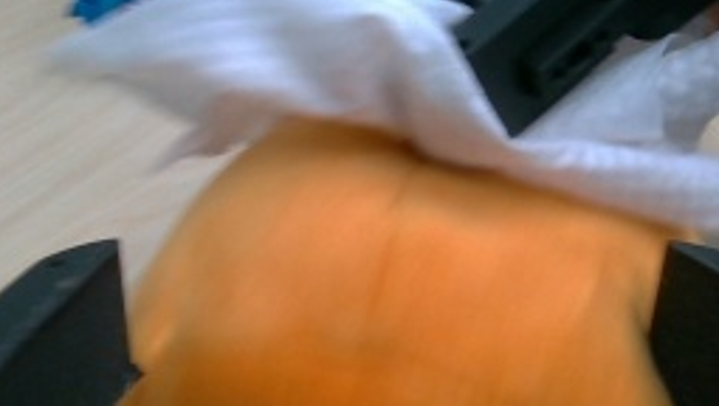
### What's the depth of the white wipe at (328, 46) in this frame?
9.9 cm

### Depth estimate for the orange ball-shaped fruit at (398, 370), please.
8.9 cm

### Between point (348, 150) and the orange ball-shaped fruit at (398, 370), how far is it?
4.1 cm

### What's the z-distance of point (542, 387) from the camera?
8.7 cm

### What distance separates the white wipe at (328, 46) from point (542, 387)?
6.1 cm

### depth from camera for point (173, 311)
10.3 cm

